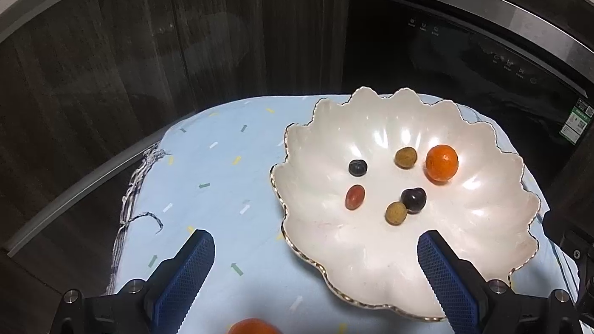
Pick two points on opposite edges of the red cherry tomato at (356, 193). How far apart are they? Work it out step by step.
Actual span ≈ 2.8 cm
Edges: (349, 209), (360, 185)
Apparent span = sqrt((360 - 349)^2 + (209 - 185)^2) = 26 px
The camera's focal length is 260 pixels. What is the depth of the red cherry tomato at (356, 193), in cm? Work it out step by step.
Depth = focal length * actual span / apparent span = 260 * 2.8 / 26 = 28.0 cm
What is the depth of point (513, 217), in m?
0.219
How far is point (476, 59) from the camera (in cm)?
40.1
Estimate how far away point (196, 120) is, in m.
0.386
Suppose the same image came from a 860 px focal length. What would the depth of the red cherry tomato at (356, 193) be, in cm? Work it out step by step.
Depth = focal length * actual span / apparent span = 860 * 2.8 / 26 = 92.6 cm
